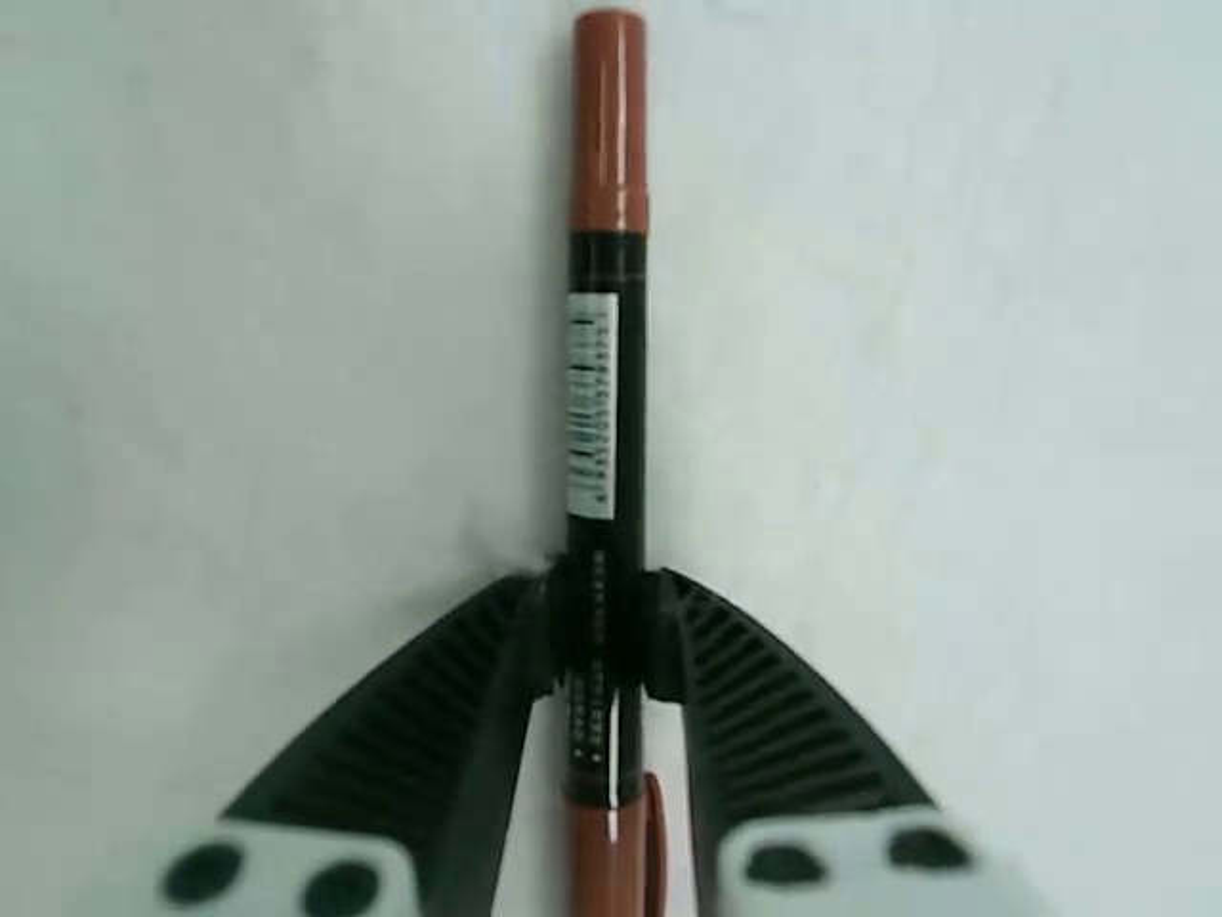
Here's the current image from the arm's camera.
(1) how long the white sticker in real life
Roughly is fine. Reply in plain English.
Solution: The longest side of the white sticker is approximately 33 millimetres.
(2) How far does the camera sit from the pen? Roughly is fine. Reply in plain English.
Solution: Relative to the camera, the pen sits at a depth of 125 millimetres.
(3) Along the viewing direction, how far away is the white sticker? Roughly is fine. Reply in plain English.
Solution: The distance between the lens and the white sticker is 127 millimetres.
